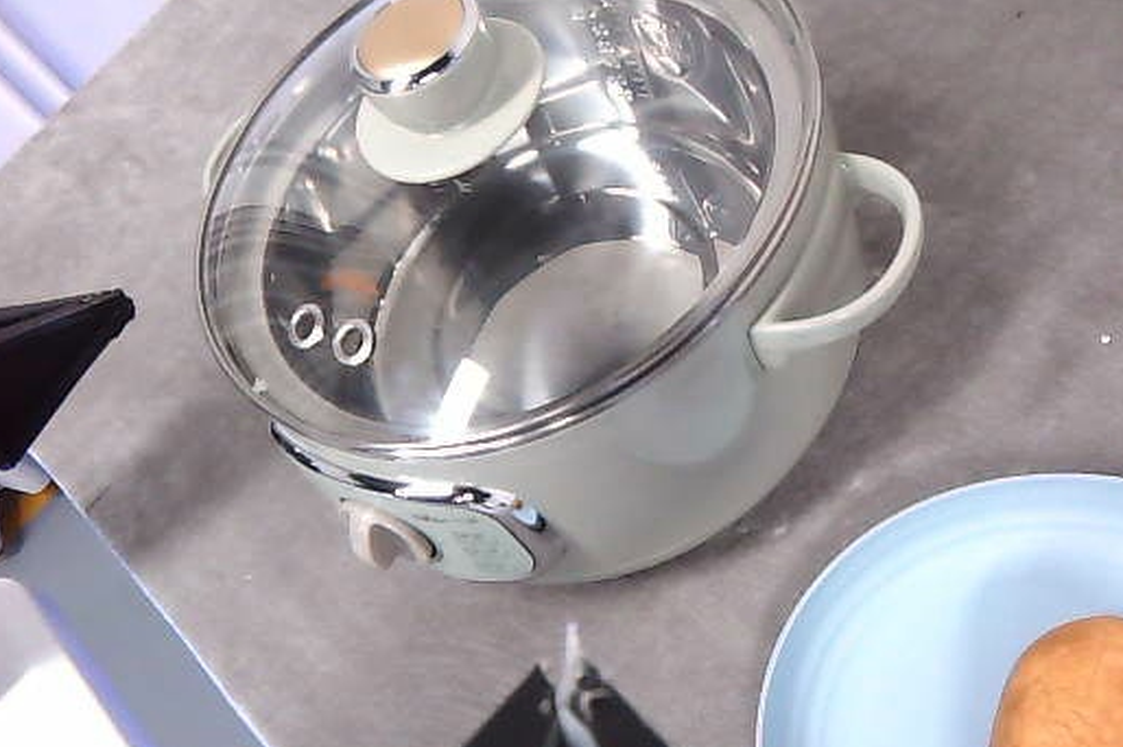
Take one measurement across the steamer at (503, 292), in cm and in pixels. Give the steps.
Actual size ≈ 22.5 cm
Endpoints: (285, 452), (816, 65)
Size in the image = √((816 − 285)² + (452 − 65)²) = 657 px
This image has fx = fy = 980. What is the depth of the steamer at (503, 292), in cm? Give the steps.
Depth = focal length × actual size / size in the image = 980 × 22.5 / 657 = 33.6 cm
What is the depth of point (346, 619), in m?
0.455
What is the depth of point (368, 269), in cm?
43.8
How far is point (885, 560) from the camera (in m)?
0.364
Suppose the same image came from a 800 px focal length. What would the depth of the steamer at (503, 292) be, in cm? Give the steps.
Depth = focal length × actual size / size in the image = 800 × 22.5 / 657 = 27.4 cm
